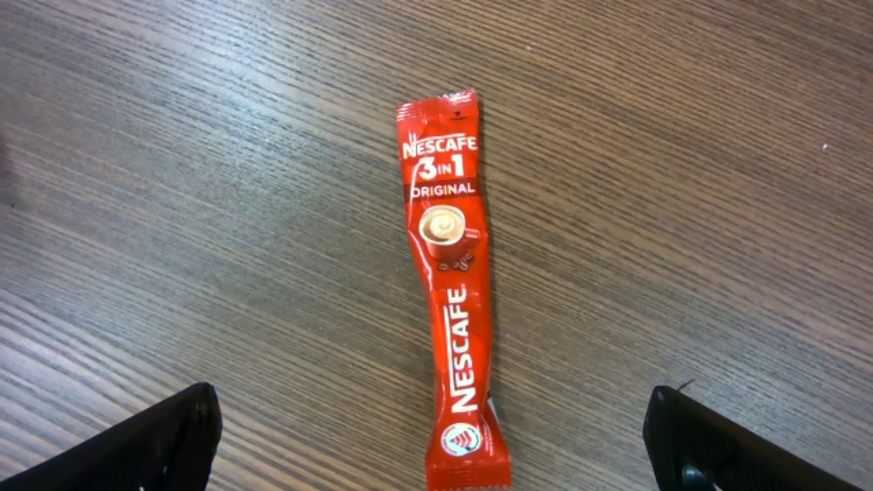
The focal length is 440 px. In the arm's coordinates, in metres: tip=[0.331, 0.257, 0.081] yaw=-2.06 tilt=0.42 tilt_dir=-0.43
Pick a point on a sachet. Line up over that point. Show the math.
Sachet: at (446, 295)
Where the gripper would land: (438, 334)
Gap right in the picture ≈ 0.004 m
Gap up in the picture ≈ 0.014 m
Picture right, in the arm's axes = (cos(yaw), sin(yaw)) = (cos(-2.06), sin(-2.06)) = (-0.470, -0.883)
Picture up, in the arm's axes = (-sin(yaw), cos(yaw)) = (0.883, -0.470)
Move = gap right · picture right + gap up · picture up = 0.004 · (-0.470, -0.883) + 0.014 · (0.883, -0.470) = (0.010, -0.010) m
Target = tip + move = (0.331, 0.257) + (0.010, -0.010) = (0.341, 0.247) m
Distance to move = √(0.010² + (-0.010)²) = 0.014 m
Lined up to begin with (within 0.02 m)? 0.014 < 0.02, so yes
